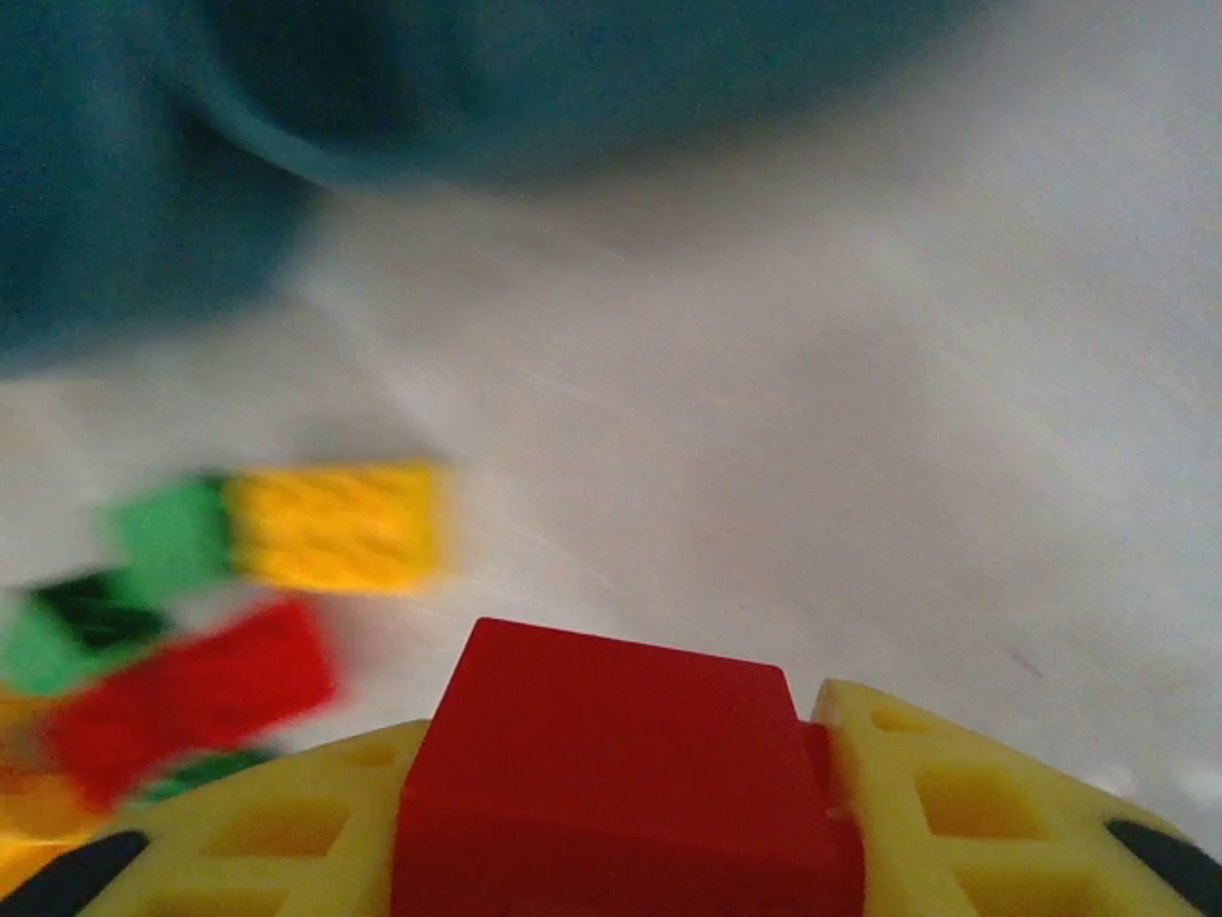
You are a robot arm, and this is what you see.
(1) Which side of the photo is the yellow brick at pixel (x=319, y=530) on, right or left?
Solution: left
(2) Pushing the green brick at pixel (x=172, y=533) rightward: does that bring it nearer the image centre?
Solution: yes
